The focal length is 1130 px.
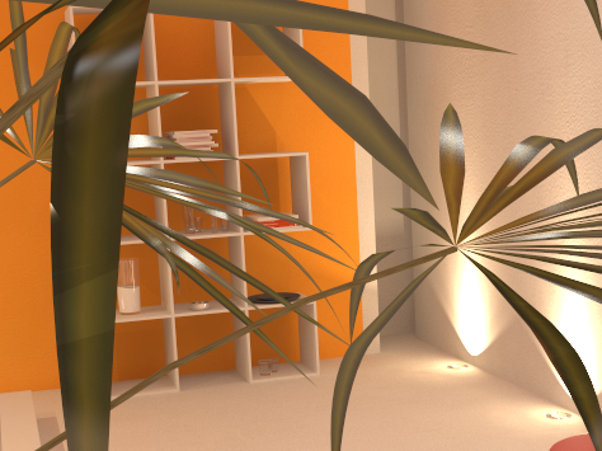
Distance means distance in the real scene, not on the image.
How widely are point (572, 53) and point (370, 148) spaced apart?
14.1 feet

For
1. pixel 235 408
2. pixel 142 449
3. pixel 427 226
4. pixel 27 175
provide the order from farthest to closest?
pixel 27 175, pixel 235 408, pixel 142 449, pixel 427 226

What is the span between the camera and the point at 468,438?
4763 millimetres

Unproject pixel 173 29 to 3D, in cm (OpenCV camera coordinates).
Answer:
(-69, -105, 618)

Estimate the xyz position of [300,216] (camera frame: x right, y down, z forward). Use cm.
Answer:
(0, -5, 621)

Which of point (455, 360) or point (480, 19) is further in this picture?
point (455, 360)

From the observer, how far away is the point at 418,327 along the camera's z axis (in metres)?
6.96

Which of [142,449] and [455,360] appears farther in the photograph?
[455,360]

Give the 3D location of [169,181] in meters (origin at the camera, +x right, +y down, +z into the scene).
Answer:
(-0.22, -0.07, 1.88)

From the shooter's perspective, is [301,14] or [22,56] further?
[22,56]

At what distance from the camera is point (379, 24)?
1.65 feet

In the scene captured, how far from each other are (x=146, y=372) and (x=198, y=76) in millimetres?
1661

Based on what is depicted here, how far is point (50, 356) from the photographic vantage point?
241 inches

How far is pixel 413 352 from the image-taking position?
260 inches

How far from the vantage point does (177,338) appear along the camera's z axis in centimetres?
631

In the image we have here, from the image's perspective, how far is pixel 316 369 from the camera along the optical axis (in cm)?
612

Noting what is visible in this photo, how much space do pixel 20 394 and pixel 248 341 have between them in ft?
4.05

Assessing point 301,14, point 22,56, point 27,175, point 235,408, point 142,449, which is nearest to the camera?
point 301,14

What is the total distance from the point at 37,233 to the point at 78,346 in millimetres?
5957

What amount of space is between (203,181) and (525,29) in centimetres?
366

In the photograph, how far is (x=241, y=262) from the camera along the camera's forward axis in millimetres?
5977

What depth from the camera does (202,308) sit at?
19.6ft

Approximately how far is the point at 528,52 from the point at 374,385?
1856 millimetres
